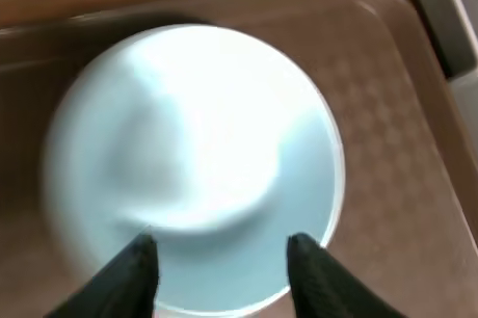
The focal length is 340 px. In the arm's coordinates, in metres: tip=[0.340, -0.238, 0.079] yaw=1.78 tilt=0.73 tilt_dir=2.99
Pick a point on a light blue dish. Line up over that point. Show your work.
Light blue dish: pixel (222, 246)
Going straight down, the gripper lands at: (168, 230)
Gap right in the image ≈ 0.028 m
Gap up in the image ≈ -0.008 m
Image right, in the arm's axes = (cos(yaw), sin(yaw)) = (cos(1.78), sin(1.78)) = (-0.208, 0.978)
Image up, in the arm's axes = (-sin(yaw), cos(yaw)) = (-0.978, -0.208)
Move = gap right × image right + gap up × image up = 0.028 × (-0.208, 0.978) + (-0.008) × (-0.978, -0.208) = (0.002, 0.029) m
Goal = tip + move = (0.340, -0.238) + (0.002, 0.029) = (0.342, -0.209) m
Length of the move = √(0.002² + 0.029²) = 0.029 m
Already lined up (within 0.02 m)? 0.029 ≥ 0.02, so no
